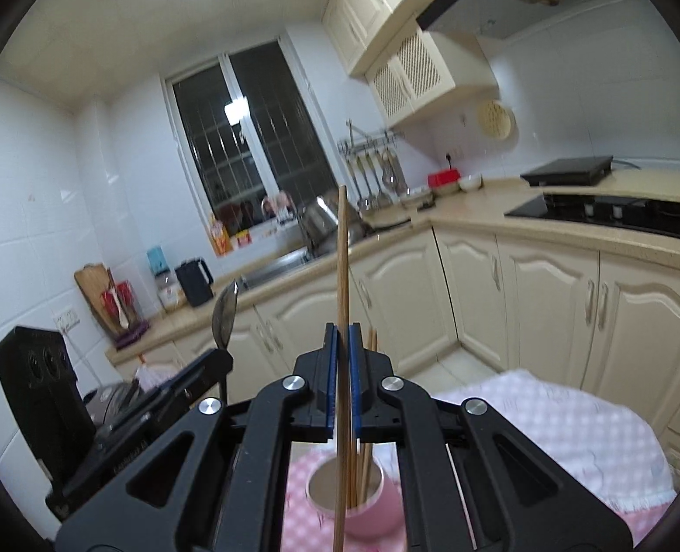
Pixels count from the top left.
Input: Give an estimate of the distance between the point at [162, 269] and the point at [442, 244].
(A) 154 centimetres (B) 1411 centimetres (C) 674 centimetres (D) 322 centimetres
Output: A
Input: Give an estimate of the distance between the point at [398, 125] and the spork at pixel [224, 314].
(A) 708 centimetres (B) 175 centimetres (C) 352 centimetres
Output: B
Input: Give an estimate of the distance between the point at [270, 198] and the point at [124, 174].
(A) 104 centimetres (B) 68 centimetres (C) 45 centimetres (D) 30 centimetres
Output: A
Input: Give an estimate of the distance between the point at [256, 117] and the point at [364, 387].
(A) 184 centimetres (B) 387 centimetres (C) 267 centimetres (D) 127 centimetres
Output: A
